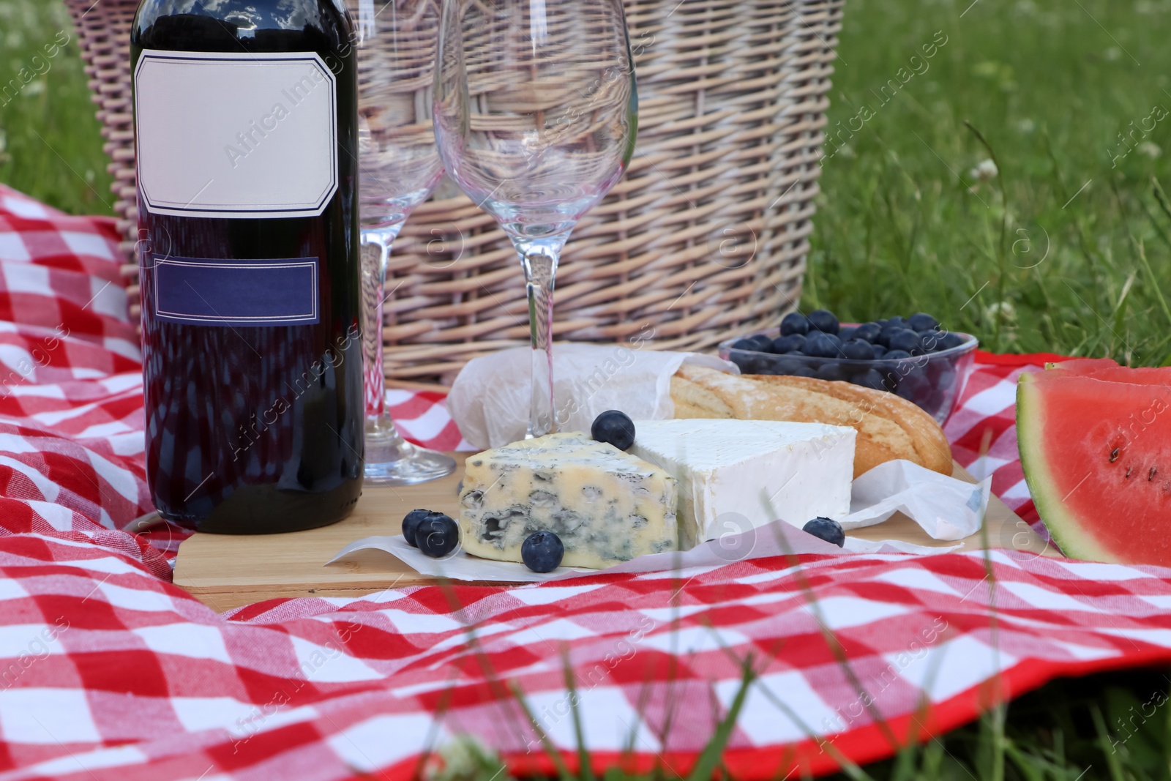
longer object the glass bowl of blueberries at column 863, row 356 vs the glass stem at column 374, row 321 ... The glass bowl of blueberries.
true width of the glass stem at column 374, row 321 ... 0.8 cm.
